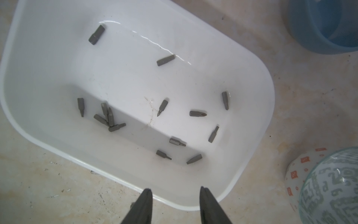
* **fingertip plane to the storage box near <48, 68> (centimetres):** 9
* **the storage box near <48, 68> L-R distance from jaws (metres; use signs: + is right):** -0.15
